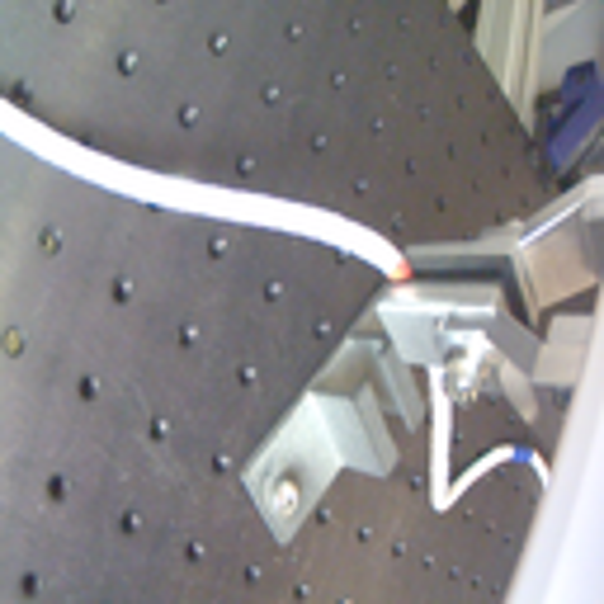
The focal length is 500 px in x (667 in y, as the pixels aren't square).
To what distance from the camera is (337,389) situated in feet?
0.574

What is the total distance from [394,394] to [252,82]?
0.101 metres

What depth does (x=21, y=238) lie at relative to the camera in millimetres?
128

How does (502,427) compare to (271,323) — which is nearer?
(271,323)

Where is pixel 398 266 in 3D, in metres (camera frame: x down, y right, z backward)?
(-0.007, 0.028, -0.136)

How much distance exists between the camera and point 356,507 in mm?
201

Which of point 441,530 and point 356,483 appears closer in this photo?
point 356,483

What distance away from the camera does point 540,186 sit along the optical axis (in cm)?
30.6

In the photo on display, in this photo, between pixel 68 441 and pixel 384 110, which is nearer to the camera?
pixel 68 441

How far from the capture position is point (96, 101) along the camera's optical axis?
5.59 inches

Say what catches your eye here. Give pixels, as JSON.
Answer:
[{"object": "cable", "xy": [214, 200]}]

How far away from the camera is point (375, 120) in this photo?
21.4cm

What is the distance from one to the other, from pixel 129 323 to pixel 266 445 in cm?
5.9

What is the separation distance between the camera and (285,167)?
0.602 feet

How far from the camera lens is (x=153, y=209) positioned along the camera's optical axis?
0.155 m

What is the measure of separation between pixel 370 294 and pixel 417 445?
6.1cm

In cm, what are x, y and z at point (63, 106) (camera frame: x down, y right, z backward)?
(-4.5, -7.1, -13.6)

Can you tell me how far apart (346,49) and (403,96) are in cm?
3.7
